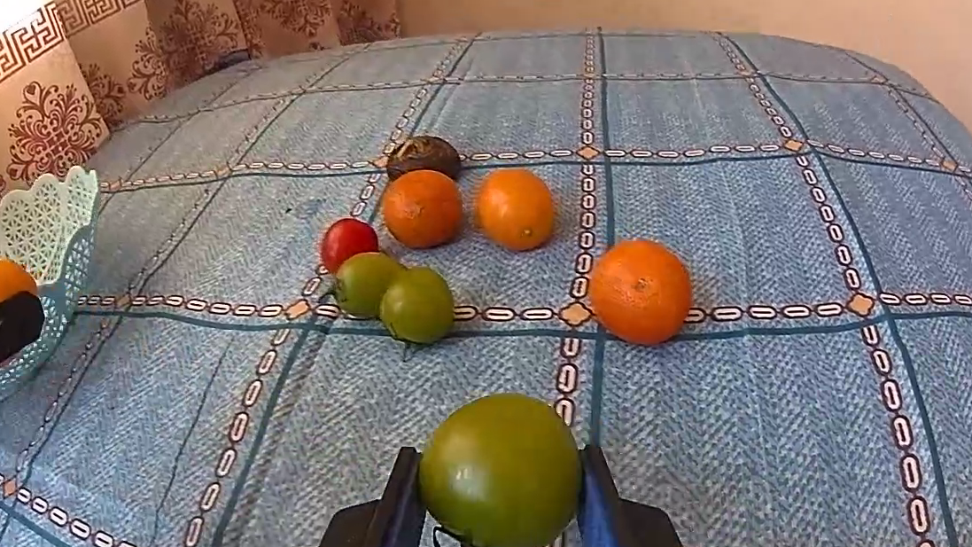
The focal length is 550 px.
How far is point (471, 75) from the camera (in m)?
0.411
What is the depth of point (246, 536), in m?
0.168
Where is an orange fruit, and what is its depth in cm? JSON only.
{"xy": [640, 284], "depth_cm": 19.0}
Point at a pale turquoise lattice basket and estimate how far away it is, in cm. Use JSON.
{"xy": [40, 227], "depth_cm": 29.1}
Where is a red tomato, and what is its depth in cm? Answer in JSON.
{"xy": [350, 235], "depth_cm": 24.5}
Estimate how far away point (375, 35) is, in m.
1.065
